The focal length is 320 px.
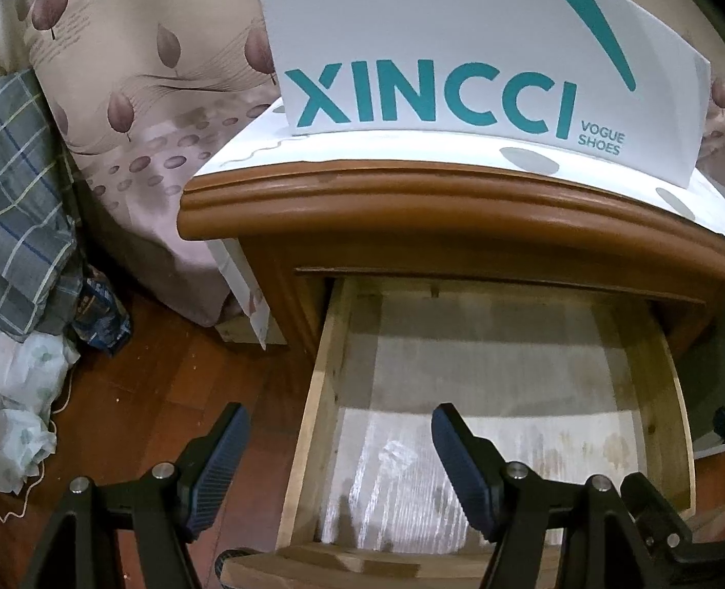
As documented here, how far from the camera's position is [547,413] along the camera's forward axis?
0.839 feet

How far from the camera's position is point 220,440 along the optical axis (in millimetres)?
79

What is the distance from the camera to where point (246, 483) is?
46.1 cm

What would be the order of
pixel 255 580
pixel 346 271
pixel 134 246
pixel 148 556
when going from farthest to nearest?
1. pixel 134 246
2. pixel 346 271
3. pixel 255 580
4. pixel 148 556

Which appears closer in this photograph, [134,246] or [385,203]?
[385,203]

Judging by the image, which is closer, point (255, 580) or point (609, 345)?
point (255, 580)

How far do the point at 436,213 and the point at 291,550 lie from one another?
8.34 inches

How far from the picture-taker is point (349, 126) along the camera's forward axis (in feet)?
0.531

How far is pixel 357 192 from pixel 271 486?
0.522 meters

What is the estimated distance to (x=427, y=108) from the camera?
147 mm

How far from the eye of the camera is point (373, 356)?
1.035 ft

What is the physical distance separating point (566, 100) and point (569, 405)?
0.273m

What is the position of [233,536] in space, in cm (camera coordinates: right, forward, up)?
(-21.8, 39.2, -41.4)

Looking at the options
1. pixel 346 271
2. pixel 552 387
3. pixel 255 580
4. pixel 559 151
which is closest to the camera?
pixel 255 580

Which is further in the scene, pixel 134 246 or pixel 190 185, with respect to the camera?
pixel 134 246

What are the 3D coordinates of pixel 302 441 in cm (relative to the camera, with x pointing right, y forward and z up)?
(-4.1, 20.1, -10.2)

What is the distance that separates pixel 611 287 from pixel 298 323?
0.814 ft

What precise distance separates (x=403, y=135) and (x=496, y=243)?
0.077 meters

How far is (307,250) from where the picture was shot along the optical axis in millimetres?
195

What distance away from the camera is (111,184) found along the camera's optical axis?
442 mm

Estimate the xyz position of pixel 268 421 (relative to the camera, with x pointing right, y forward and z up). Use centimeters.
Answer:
(-17.7, 54.3, -23.9)

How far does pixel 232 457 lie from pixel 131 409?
725mm

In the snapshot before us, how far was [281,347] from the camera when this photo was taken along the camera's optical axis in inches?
25.76
